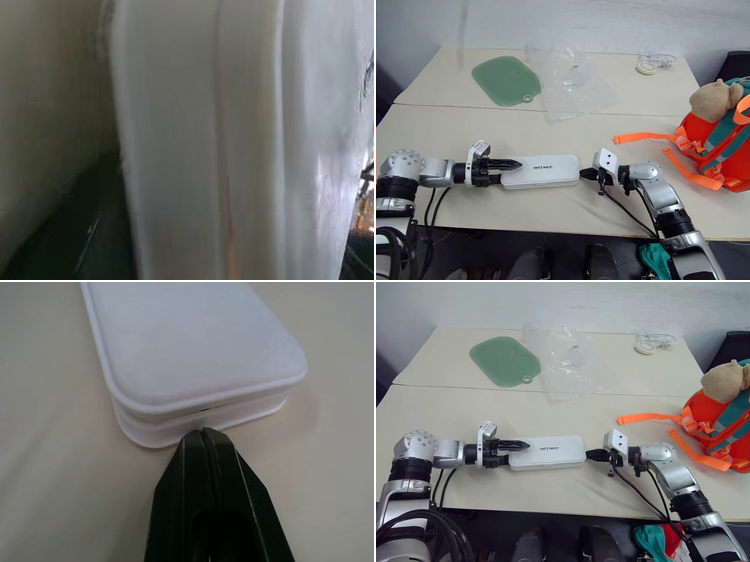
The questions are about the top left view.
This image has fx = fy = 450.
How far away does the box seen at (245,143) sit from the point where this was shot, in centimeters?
6.1
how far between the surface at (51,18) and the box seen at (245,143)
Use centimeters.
3.5
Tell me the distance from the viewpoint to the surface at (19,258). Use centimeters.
6.6
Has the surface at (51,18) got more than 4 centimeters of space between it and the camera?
yep
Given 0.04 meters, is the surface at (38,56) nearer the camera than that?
nope
